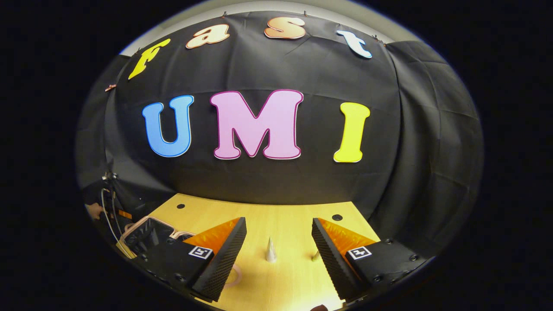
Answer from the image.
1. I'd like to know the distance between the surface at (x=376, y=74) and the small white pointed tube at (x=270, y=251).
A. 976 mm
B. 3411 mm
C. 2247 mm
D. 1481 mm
A.
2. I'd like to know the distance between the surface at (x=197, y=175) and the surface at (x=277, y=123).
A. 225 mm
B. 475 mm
B.
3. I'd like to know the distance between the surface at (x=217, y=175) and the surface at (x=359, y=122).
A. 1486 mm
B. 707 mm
B.
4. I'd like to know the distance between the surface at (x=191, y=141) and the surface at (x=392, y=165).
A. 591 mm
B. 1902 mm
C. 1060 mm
C.
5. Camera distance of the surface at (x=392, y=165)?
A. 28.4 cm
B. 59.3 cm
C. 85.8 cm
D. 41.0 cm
B.
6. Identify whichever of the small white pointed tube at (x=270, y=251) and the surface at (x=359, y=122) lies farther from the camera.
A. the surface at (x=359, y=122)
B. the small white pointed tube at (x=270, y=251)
A.
